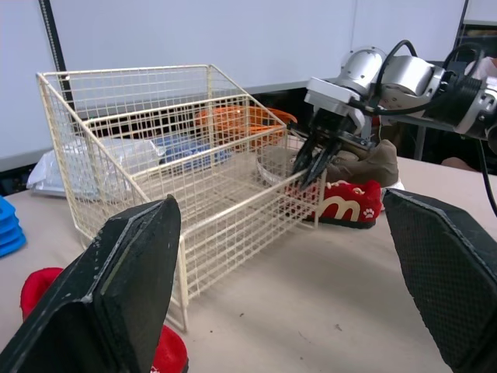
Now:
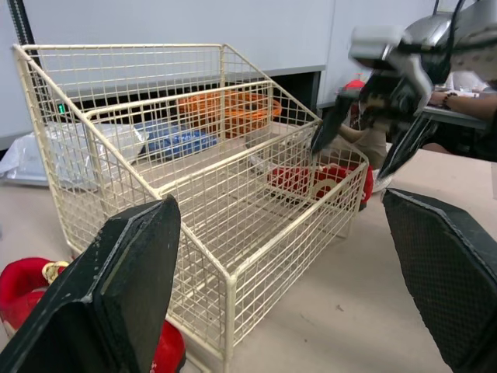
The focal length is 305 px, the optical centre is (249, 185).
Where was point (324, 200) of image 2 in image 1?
moved
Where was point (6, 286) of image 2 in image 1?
[28, 293]
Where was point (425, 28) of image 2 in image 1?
moved
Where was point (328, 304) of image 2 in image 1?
[326, 322]
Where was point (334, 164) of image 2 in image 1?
[342, 181]
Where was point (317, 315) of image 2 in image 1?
[315, 333]
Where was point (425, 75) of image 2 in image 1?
moved
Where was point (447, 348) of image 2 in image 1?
on the gripper
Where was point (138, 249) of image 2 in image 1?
on the gripper
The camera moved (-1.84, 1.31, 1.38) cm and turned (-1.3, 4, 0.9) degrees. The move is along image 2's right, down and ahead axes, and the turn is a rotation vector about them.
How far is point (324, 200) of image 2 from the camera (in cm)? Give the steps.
Same point in image 1: it moved, so can't triangulate
Depth by eye ≈ 27.8 cm
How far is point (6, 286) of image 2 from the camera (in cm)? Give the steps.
Same point in image 1: (28, 293)
Lens distortion: too large to triangulate
Depth by eye ≈ 25.1 cm
